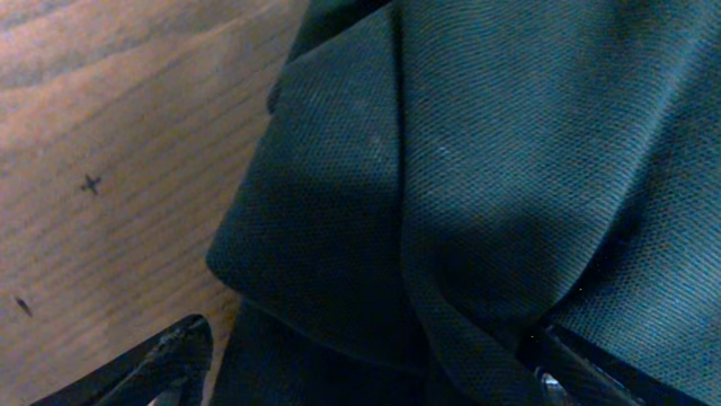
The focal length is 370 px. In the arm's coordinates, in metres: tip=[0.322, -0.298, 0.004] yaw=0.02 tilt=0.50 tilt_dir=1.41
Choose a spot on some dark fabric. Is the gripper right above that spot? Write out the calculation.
Dark fabric: pixel (479, 197)
Going straight down, the gripper lands at: (359, 333)
Error right in the picture ≈ 0.022 m
Error up in the picture ≈ 0.035 m
Picture right, in the arm's axes = (cos(yaw), sin(yaw)) = (cos(0.02), sin(0.02)) = (1.000, 0.020)
Picture up, in the arm's axes = (-sin(yaw), cos(yaw)) = (-0.020, 1.000)
Move = error right × picture right + error up × picture up = 0.022 × (1.000, 0.020) + 0.035 × (-0.020, 1.000) = (0.021, 0.035) m
Target = tip + move = (0.322, -0.298) + (0.021, 0.035) = (0.343, -0.263) m
Length of the move = √(0.021² + 0.035²) = 0.041 m
Lined up (within 0.02 m)? 0.041 ≥ 0.02, so no
